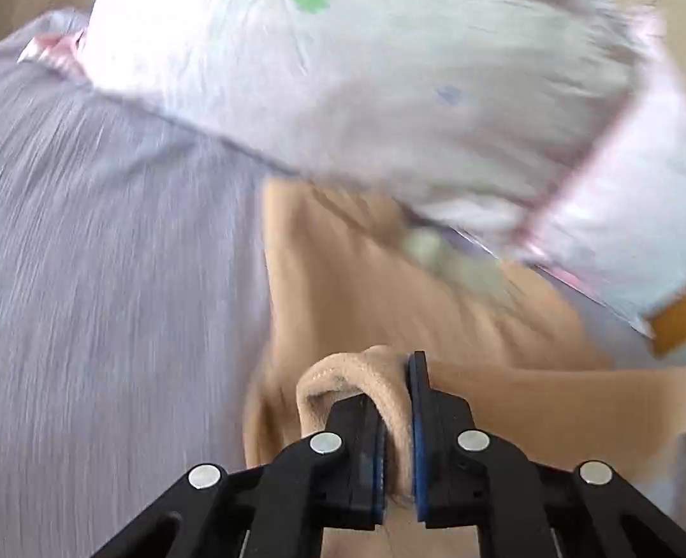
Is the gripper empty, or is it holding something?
The gripper is holding a pinched fold of tan fabric.
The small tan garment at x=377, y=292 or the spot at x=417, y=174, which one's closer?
the small tan garment at x=377, y=292
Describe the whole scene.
A black gripper with pale round dots is pinching a piece of tan cloth over a bed-like surface covered in grey-blue fabric. Pale pillows with pinkish edges lie at the top and right of the view. Parts of the picture are blurred, as if by motion.
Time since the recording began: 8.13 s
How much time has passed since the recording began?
8.13 seconds
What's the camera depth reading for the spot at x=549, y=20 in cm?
26.2 centimetres
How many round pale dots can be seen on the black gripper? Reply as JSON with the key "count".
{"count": 4}
